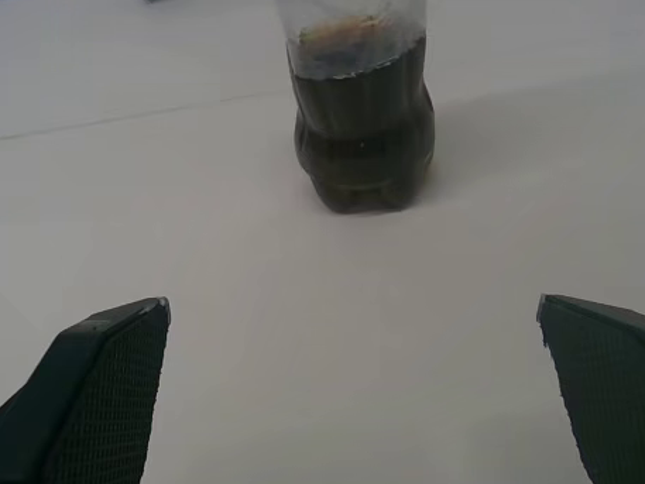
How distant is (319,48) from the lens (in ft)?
0.637

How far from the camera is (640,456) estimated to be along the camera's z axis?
7.2cm

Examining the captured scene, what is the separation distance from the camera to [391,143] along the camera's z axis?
0.218 m

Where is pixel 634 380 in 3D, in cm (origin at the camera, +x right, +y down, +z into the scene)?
(4.2, 1.9, 7.4)

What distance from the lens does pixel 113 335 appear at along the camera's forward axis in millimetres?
76

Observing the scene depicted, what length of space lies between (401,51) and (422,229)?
0.072 meters

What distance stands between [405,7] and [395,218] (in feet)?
0.280

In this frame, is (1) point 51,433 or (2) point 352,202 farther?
(2) point 352,202

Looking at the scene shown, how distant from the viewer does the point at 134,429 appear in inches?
3.17

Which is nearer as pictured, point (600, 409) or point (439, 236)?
point (600, 409)

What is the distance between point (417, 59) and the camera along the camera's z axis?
21.0 centimetres

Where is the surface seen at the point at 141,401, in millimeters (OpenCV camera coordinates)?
(-28, 25, 85)

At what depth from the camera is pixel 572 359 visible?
3.63 inches

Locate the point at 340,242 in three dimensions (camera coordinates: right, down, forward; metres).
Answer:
(0.008, 0.000, 0.237)

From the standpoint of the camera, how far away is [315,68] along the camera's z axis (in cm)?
19.9

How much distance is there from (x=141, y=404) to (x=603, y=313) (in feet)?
0.239

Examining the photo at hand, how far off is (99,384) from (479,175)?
0.701 ft

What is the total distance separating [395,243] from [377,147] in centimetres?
4.1

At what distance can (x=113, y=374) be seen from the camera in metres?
0.073

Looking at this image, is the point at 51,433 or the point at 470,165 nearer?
the point at 51,433

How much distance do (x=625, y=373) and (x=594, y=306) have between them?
0.017m

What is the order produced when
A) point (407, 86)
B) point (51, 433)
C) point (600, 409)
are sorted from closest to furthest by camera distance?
point (51, 433)
point (600, 409)
point (407, 86)

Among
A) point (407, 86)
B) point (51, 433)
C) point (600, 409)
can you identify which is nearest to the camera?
point (51, 433)
